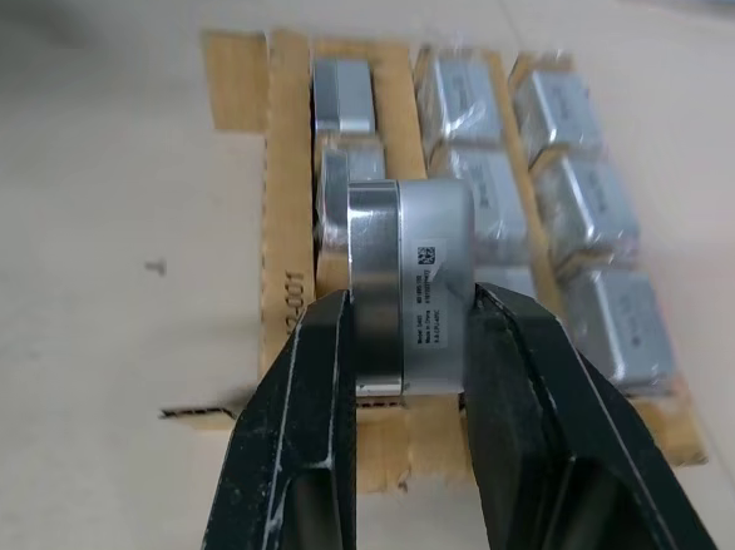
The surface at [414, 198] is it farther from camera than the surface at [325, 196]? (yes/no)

No.

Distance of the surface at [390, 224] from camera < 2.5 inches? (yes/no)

No.

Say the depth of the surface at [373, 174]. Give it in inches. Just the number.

6.8

